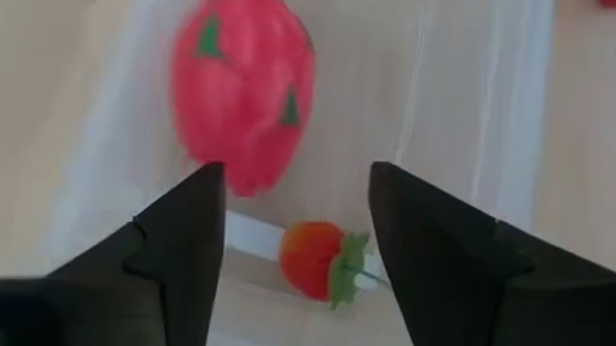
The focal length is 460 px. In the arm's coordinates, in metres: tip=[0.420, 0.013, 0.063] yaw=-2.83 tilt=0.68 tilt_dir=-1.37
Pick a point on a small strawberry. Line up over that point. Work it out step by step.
Small strawberry: at (316, 259)
Where the gripper would land: (272, 212)
Error right in the image: about 0.012 m
Error up in the image: about -0.016 m
Image right, in the arm's axes = (cos(yaw), sin(yaw)) = (cos(-2.83), sin(-2.83)) = (-0.952, -0.307)
Image up, in the arm's axes = (-sin(yaw), cos(yaw)) = (0.307, -0.952)
Move = error right * image right + error up * image up = 0.012 * (-0.952, -0.307) + (-0.016) * (0.307, -0.952) = (-0.016, 0.012) m
Target = tip + move = (0.420, 0.013) + (-0.016, 0.012) = (0.404, 0.025) m
Length of the move = sqrt((-0.016)^2 + 0.012^2) = 0.02000 m
Lined up before the move (within 0.02 m)? 0.02000 >= 0.02, so no
